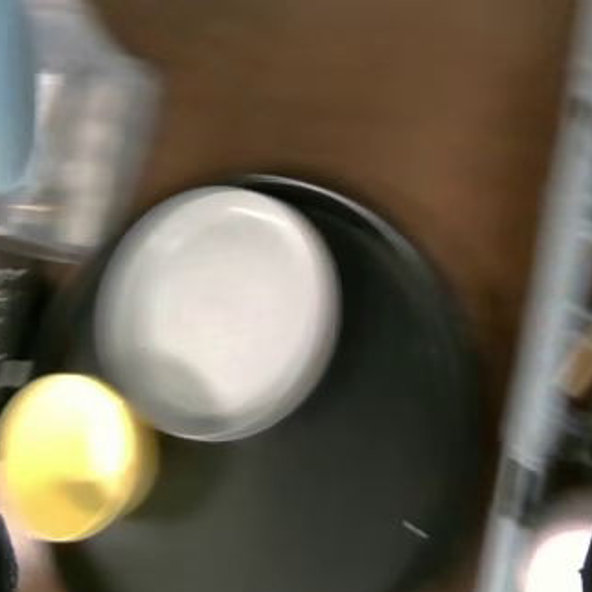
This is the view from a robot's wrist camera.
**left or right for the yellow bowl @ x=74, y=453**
Should be left.

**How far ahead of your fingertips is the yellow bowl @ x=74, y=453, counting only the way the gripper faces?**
32.4 cm ahead.

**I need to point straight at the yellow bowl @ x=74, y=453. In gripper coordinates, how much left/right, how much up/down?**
You'd move 18.2 cm left and 22.0 cm down.

